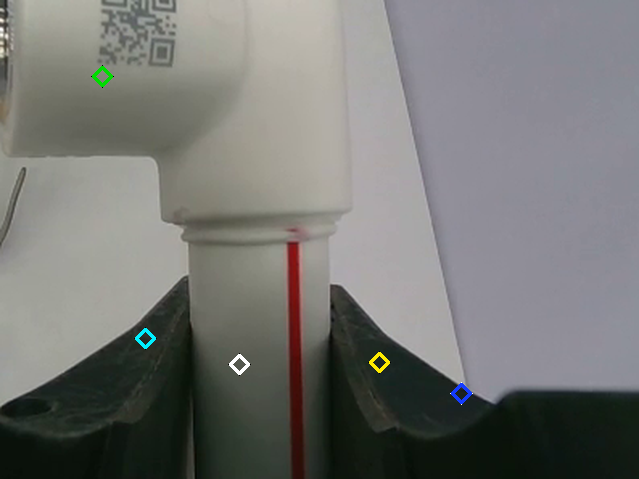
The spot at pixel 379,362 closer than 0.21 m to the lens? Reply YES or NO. YES
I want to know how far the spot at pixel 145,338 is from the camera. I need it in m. 0.103
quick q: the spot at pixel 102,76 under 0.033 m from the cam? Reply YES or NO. NO
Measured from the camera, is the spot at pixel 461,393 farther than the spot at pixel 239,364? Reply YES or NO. NO
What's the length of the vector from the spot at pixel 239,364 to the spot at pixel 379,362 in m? 0.026
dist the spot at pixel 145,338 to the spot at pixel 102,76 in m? 0.044
